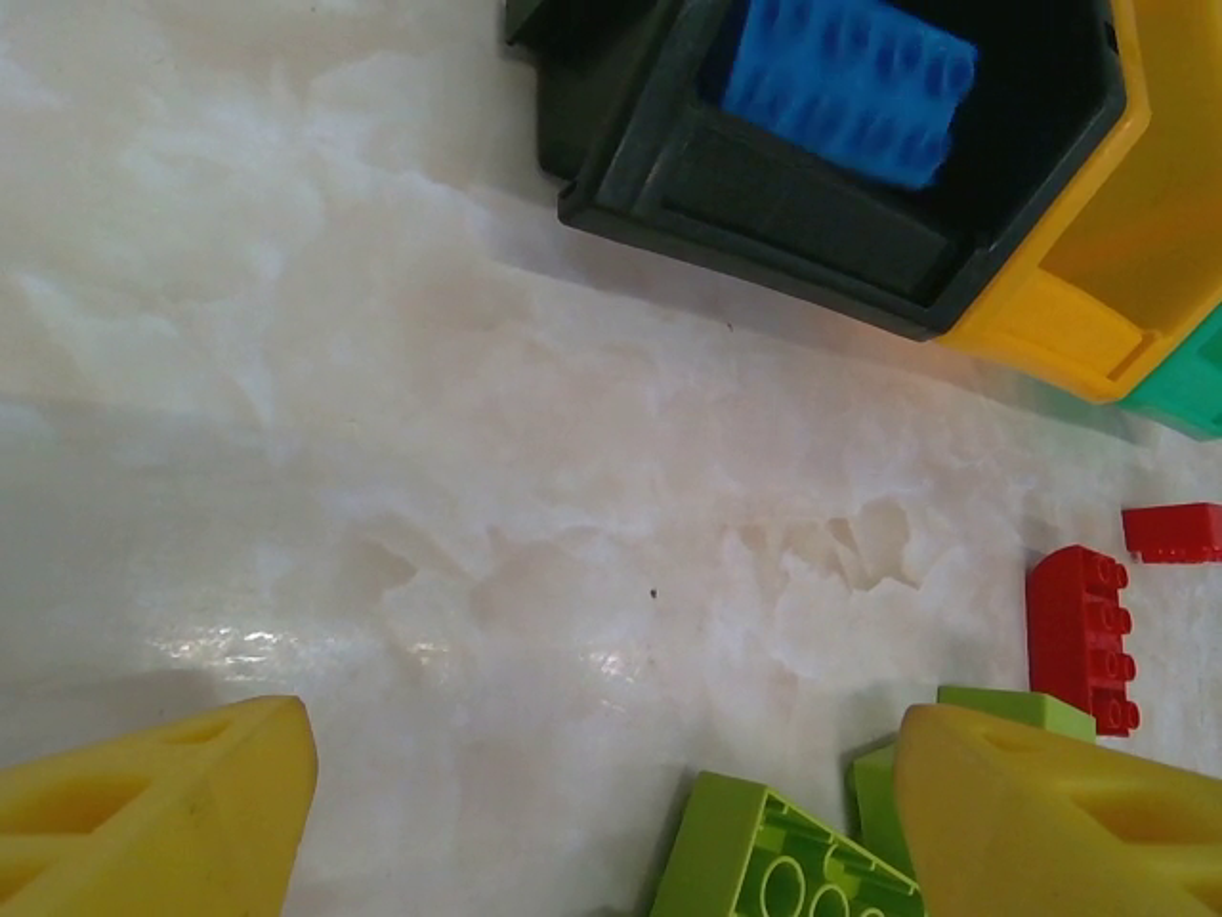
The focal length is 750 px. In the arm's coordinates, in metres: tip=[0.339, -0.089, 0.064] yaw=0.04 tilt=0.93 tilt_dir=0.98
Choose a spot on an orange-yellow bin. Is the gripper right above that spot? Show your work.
Orange-yellow bin: pixel (1070, 325)
Spot straight below the gripper: (426, 712)
Offset right in the picture ≈ 0.181 m
Offset up in the picture ≈ 0.109 m
Picture right, in the arm's axes = (cos(yaw), sin(yaw)) = (cos(0.04), sin(0.04)) = (0.999, 0.040)
Picture up, in the arm's axes = (-sin(yaw), cos(yaw)) = (-0.040, 0.999)
Move = offset right × picture right + offset up × picture up = 0.181 × (0.999, 0.040) + 0.109 × (-0.040, 0.999) = (0.176, 0.116) m
Target = tip + move = (0.339, -0.089) + (0.176, 0.116) = (0.515, 0.027) m
Distance to move = √(0.176² + 0.116²) = 0.211 m
Lined up (within 0.02 m)? 0.211 ≥ 0.02, so no
